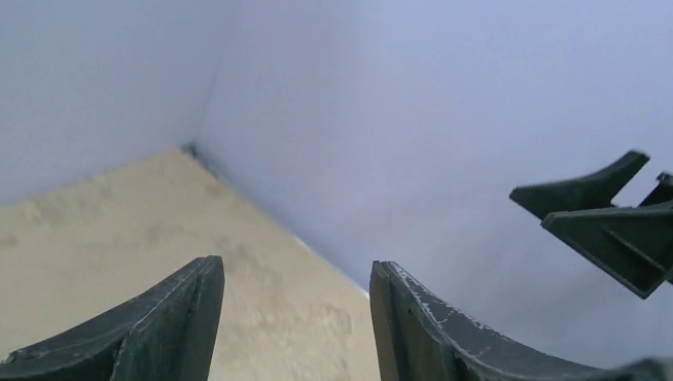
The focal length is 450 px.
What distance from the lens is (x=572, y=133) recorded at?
0.66 m

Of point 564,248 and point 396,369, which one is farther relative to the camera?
point 564,248

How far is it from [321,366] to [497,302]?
33.6cm

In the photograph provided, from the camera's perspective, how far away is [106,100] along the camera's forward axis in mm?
714

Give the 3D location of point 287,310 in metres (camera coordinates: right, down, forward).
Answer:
(-0.084, 0.205, 0.756)

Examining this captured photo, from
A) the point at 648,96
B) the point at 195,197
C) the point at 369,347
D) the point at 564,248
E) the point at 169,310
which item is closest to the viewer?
the point at 169,310

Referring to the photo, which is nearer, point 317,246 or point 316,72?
point 316,72

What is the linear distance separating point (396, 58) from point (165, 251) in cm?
50.0

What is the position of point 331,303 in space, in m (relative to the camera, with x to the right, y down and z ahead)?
(-0.009, 0.207, 0.814)

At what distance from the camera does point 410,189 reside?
79.9 centimetres

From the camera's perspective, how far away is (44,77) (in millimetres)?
597

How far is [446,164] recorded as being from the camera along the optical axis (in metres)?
0.76

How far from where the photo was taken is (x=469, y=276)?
2.641 ft

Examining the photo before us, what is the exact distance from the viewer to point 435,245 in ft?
2.67

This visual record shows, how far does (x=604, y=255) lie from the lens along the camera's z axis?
327 millimetres

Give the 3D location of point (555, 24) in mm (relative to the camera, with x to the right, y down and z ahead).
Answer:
(302, -230, 624)

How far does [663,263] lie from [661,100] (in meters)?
0.39

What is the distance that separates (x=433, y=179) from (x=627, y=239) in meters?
0.46

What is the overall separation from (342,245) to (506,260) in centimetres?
31.1

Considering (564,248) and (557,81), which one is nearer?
(557,81)

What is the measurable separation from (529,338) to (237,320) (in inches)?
20.23

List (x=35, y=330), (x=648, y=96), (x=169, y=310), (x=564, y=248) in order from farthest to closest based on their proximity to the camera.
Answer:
1. (x=564, y=248)
2. (x=648, y=96)
3. (x=35, y=330)
4. (x=169, y=310)

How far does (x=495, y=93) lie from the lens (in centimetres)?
68.5
